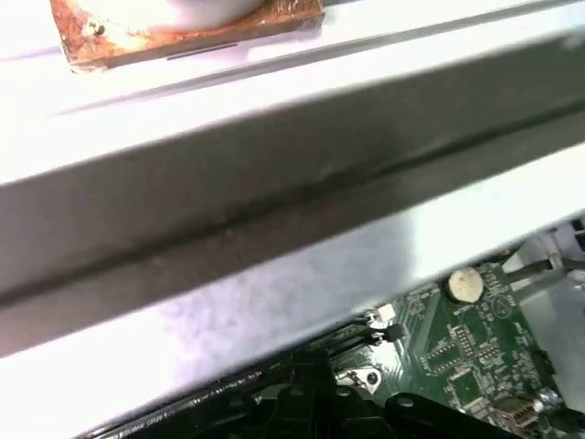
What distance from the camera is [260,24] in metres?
0.222

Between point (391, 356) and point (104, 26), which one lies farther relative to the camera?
point (104, 26)

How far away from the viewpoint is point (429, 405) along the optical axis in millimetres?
101

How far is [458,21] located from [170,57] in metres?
0.204

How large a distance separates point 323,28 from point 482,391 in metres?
0.236

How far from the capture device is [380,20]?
0.249 metres

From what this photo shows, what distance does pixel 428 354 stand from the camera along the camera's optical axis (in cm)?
18.3

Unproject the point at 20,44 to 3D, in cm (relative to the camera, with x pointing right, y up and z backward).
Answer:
(-15.0, 9.9, -20.0)

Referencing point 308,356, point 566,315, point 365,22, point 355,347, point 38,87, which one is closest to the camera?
point 308,356

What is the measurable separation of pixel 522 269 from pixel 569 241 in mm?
36

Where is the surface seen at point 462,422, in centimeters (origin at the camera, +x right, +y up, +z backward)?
(4.3, -5.0, -9.1)

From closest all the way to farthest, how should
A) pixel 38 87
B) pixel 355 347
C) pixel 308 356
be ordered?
pixel 308 356 → pixel 355 347 → pixel 38 87

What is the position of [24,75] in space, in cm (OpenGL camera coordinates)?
(-14.6, 8.1, -19.6)

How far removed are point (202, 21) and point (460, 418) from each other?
0.225 metres

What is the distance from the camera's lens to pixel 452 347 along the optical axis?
18.7 centimetres

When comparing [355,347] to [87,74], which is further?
[87,74]

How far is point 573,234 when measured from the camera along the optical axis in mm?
223

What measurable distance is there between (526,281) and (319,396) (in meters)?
0.178

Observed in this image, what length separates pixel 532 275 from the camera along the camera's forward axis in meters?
0.223

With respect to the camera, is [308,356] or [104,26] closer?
[308,356]

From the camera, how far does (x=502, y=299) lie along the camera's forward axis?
0.198 metres

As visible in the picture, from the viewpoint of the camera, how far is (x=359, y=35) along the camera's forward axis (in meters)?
0.243

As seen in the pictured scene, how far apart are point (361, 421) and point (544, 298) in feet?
0.618
